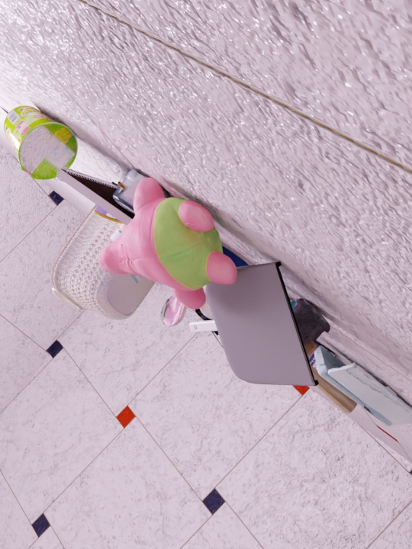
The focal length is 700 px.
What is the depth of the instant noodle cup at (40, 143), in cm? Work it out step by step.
Edge pixels: (35, 107), (35, 179)
True size ≈ 11.6 cm
Size in the image = 179 - 107 = 72 px
Depth = focal length × true size / size in the image = 700 × 11.6 / 72 = 112.8 cm
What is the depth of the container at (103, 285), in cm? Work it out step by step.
Edge pixels: (66, 244), (145, 297)
True size ≈ 19.4 cm
Size in the image = √((145 - 66)² + (297 - 244)²) = 95 px
Depth = focal length × true size / size in the image = 700 × 19.4 / 95 = 142.9 cm
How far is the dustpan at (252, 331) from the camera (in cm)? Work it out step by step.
Edge pixels: (239, 267), (275, 385)
True size ≈ 17.1 cm
Size in the image = √((275 - 239)² + (385 - 267)²) = 123 px
Depth = focal length × true size / size in the image = 700 × 17.1 / 123 = 97.3 cm
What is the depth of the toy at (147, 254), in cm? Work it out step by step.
Edge pixels: (125, 224), (234, 281)
True size ≈ 16.5 cm
Size in the image = √((234 - 125)² + (281 - 224)²) = 123 px
Depth = focal length × true size / size in the image = 700 × 16.5 / 123 = 93.9 cm
